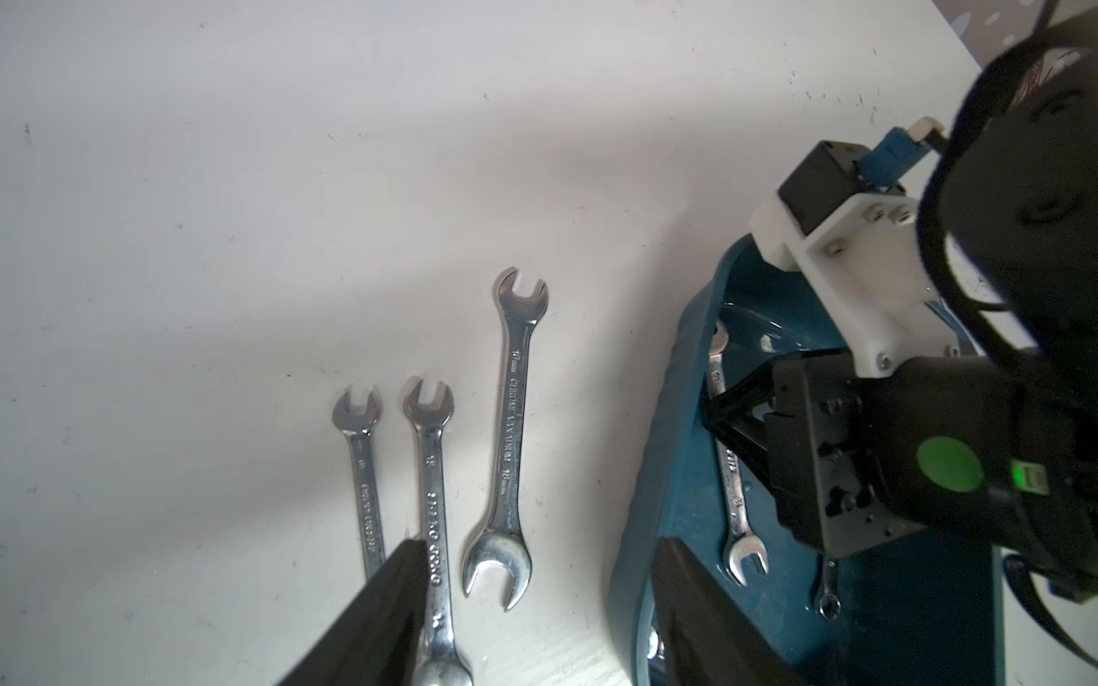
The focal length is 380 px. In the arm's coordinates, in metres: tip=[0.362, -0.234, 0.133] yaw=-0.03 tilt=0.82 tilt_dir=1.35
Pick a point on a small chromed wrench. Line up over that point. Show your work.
Small chromed wrench: pixel (497, 546)
Where the gripper would land: (501, 514)
Gap right in the picture: about -0.002 m
Gap up in the picture: about -0.015 m
Picture right, in the arm's axes = (cos(yaw), sin(yaw)) = (cos(-0.03), sin(-0.03)) = (1.000, -0.030)
Picture up, in the arm's axes = (-sin(yaw), cos(yaw)) = (0.030, 1.000)
Move = gap right * picture right + gap up * picture up = -0.002 * (1.000, -0.030) + (-0.015) * (0.030, 1.000) = (-0.002, -0.015) m
Target = tip + move = (0.362, -0.234) + (-0.002, -0.015) = (0.360, -0.249) m
Length of the move = sqrt((-0.002)^2 + (-0.015)^2) = 0.015 m
Already lined up (within 0.02 m)? 0.015 < 0.02, so yes
